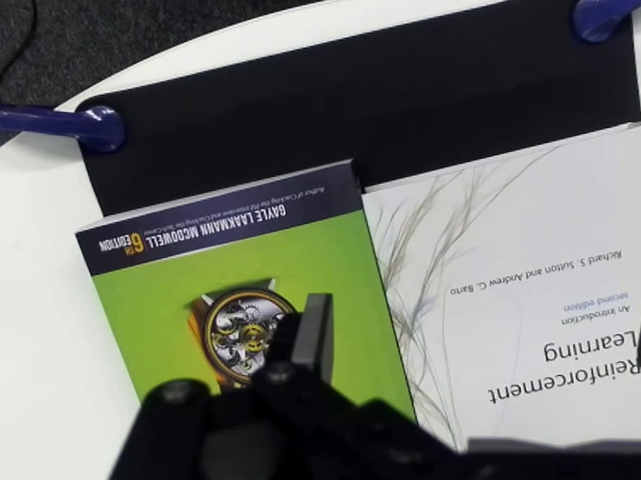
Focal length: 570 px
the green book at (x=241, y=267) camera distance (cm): 35.7
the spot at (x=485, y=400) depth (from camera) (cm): 36.6
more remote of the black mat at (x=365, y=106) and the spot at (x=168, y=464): black mat at (x=365, y=106)
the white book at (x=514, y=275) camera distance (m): 0.348
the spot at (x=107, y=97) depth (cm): 39.4
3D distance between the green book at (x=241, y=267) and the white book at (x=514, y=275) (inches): 6.7
